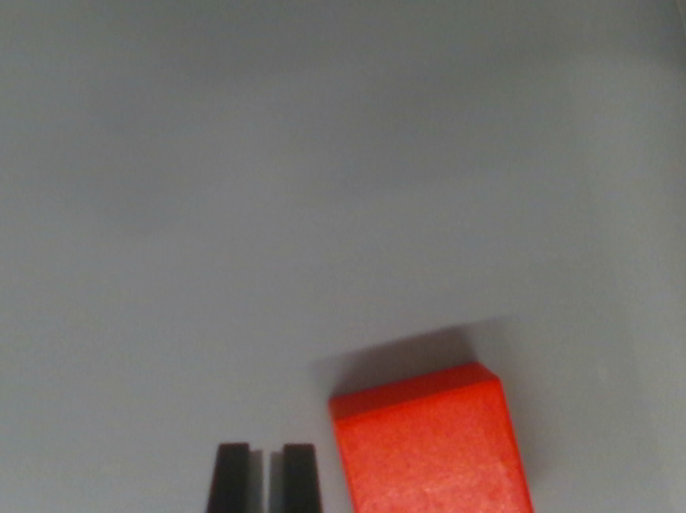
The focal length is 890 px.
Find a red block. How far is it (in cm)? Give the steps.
Pixel: (430, 442)
Opposite edges: (345, 476), (516, 433)
Size in pixels = √((516 − 345)² + (476 − 433)²) = 176 px
Physical size ≈ 4.5 cm
Distance from the camera = focal length × physical size / size in pixels = 890 × 4.5 / 176 = 22.8 cm
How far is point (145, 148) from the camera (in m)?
0.245
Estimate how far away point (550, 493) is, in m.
0.250
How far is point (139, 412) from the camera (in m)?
0.246
